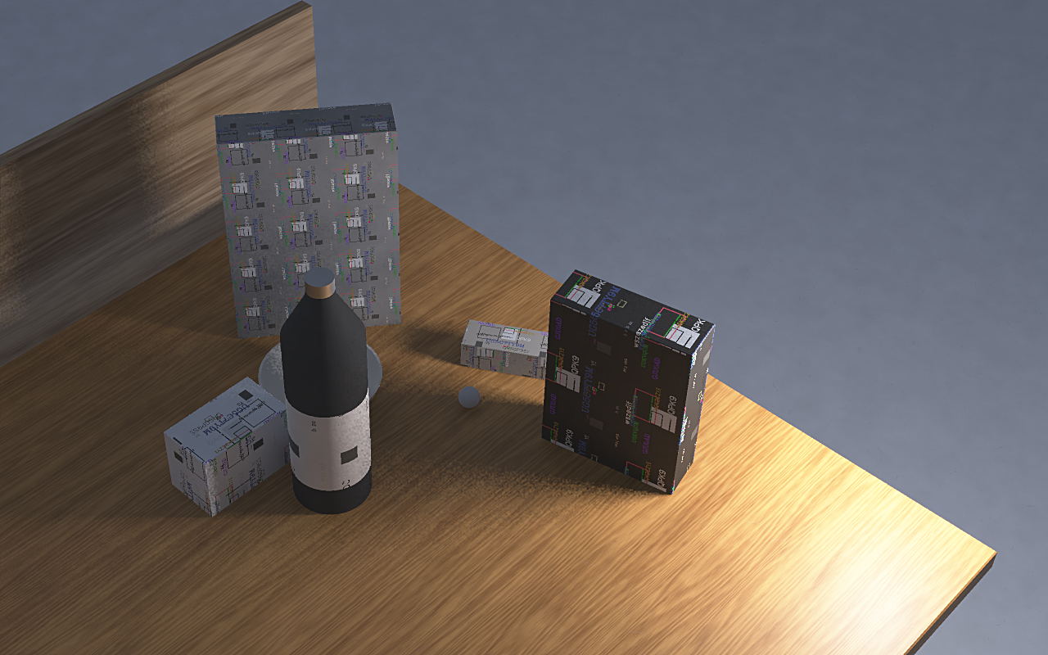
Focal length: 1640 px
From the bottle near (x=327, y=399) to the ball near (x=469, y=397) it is 0.9 ft.
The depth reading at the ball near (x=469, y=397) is 6.3 ft.
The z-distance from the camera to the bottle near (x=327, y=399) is 5.5 ft.
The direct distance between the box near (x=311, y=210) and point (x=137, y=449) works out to 1.1 ft.
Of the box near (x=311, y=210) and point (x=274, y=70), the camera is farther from point (x=274, y=70).
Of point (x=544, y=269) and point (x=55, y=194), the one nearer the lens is point (x=55, y=194).
